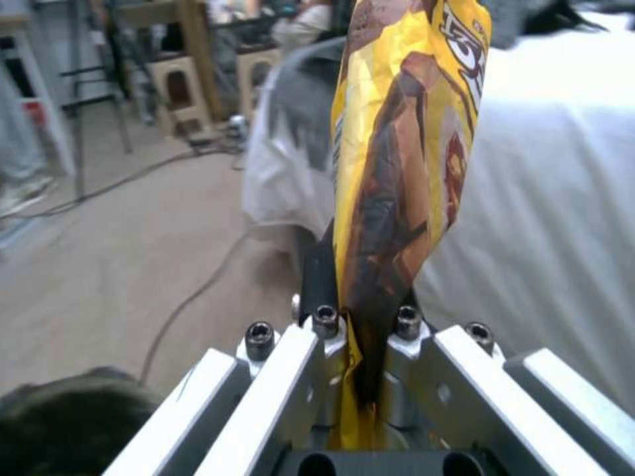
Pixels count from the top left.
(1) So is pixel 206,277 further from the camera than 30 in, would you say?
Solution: yes
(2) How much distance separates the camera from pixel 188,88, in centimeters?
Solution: Its depth is about 232.5 cm.
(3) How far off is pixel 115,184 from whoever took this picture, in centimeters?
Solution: Roughly 185.5 cm.
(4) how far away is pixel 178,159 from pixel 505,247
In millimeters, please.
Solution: Roughly 2026 mm in a straight line.
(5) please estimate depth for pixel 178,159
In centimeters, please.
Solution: Close to 202.1 cm.
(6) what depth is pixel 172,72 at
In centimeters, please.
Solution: Maybe 224.5 cm.
